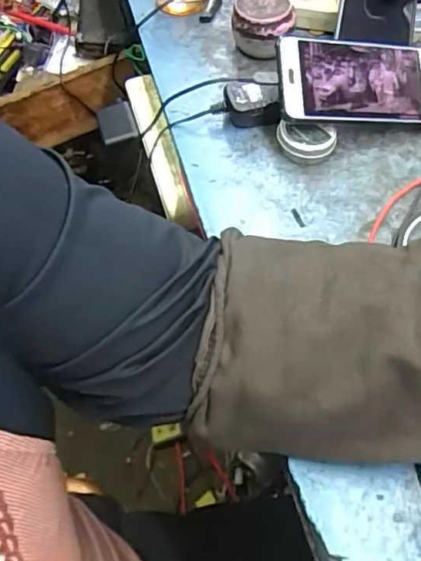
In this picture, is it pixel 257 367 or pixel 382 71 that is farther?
pixel 382 71

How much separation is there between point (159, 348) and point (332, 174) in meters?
0.234

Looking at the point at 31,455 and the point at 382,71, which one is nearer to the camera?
the point at 31,455

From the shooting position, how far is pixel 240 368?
1.025 feet

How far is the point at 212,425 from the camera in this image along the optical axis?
32.9cm

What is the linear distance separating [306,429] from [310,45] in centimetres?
30.3

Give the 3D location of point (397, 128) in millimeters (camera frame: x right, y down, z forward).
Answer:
(173, -139, 484)

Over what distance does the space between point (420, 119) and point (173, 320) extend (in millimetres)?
311

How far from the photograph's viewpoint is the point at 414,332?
0.962 feet

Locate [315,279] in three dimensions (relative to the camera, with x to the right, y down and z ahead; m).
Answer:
(0.059, -0.003, 0.310)

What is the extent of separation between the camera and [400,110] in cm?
46.5

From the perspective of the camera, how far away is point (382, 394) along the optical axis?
305 mm

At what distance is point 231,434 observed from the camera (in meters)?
0.332

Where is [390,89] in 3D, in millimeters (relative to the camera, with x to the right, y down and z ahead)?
(161, -170, 463)

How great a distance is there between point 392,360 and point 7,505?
0.186 meters

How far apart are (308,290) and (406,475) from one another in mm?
132

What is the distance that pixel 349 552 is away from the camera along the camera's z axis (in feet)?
1.113

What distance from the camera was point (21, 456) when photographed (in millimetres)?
291

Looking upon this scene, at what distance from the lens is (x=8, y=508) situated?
284 millimetres

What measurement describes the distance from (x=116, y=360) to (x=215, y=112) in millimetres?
263
